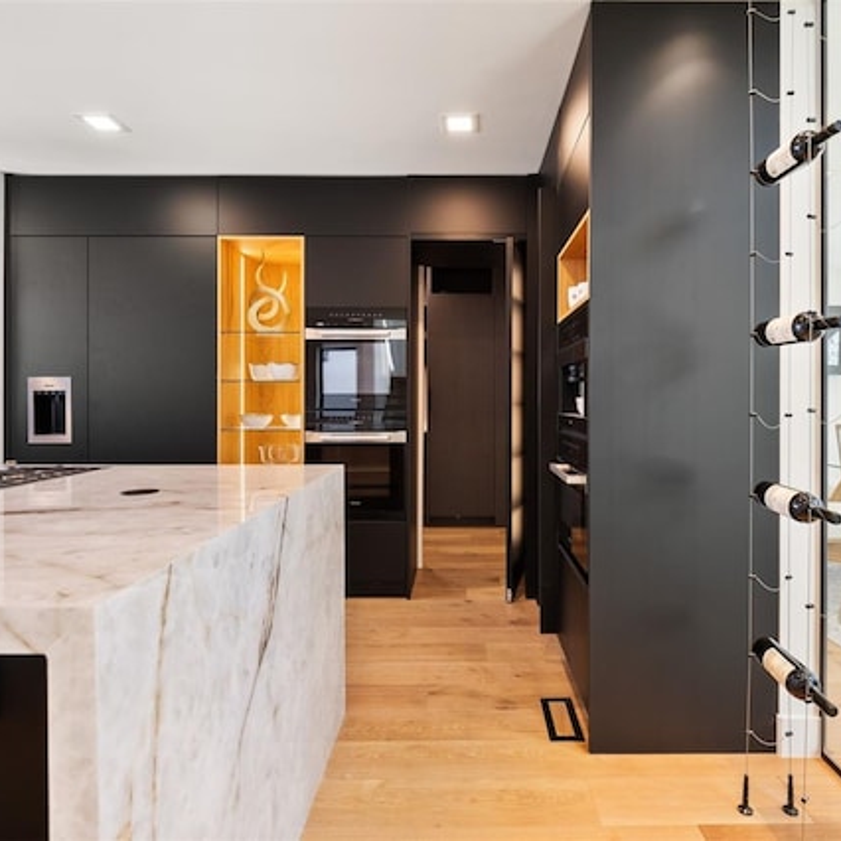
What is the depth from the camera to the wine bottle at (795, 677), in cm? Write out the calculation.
Edge pixels: (754, 642), (837, 715)
True span across the line of sight ≈ 28.1 cm
Span in pixels = √((837 - 754)² + (715 - 642)²) = 111 px
Focal length ≈ 640 px
Depth = focal length × true span / span in pixels = 640 × 28.1 / 111 = 162.0 cm
